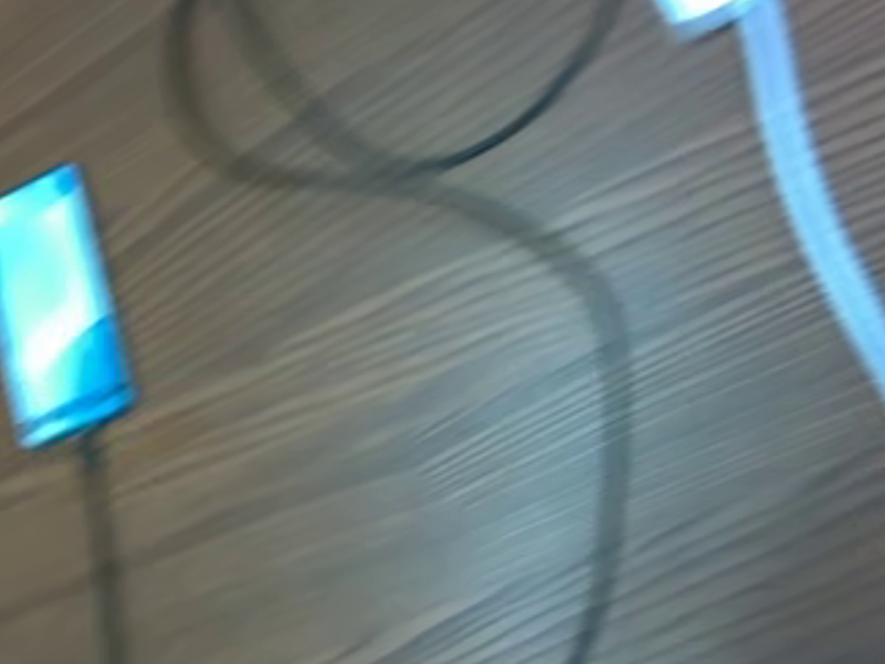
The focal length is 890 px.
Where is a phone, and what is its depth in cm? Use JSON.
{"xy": [34, 233], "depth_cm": 54.3}
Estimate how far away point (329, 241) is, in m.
0.48
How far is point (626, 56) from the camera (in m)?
0.43
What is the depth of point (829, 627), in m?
0.39
